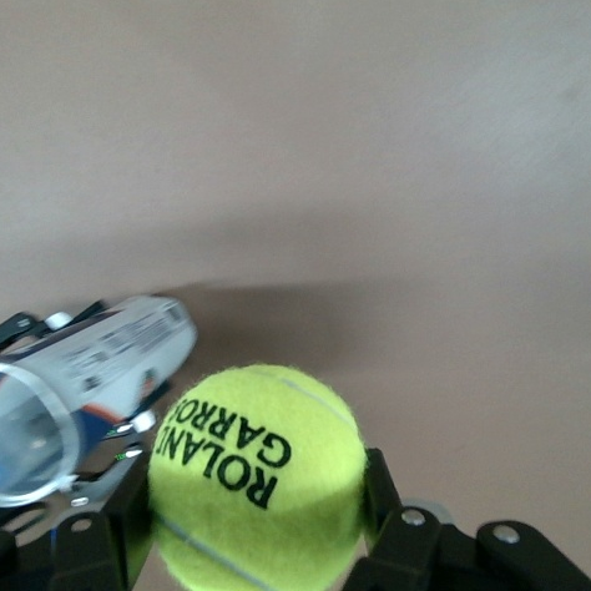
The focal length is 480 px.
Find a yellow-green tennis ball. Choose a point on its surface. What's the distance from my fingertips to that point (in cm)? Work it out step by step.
Where the fingertips would meet: pixel (260, 469), depth ≈ 16.4 cm
Yellow-green tennis ball: pixel (257, 471), depth ≈ 12.2 cm
Ahead = object depth − fingertip depth = 12.2 − 16.4 = -4.2 cm
Right of the fingertips ≈ 0.2 cm
Down from the fingertips ≈ -1.4 cm
Distance = √(ahead² + right² + down²) = √((-4.2)² + 0.2² + (-1.4)²) = 4.4 cm
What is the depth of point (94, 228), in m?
0.436
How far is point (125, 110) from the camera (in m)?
0.404
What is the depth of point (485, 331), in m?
0.396
